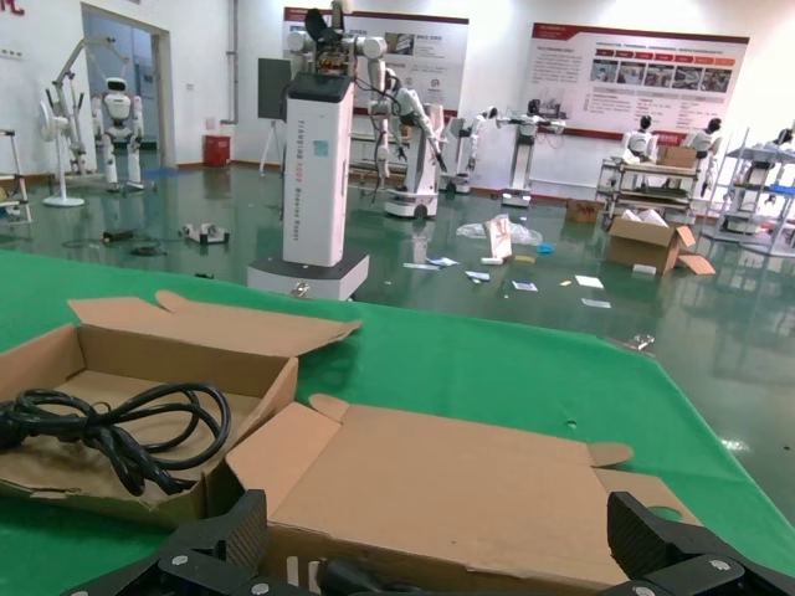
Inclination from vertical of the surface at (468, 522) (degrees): 77°
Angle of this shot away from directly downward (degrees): 71°
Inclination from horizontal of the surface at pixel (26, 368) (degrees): 81°
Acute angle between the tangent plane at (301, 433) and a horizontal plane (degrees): 31°
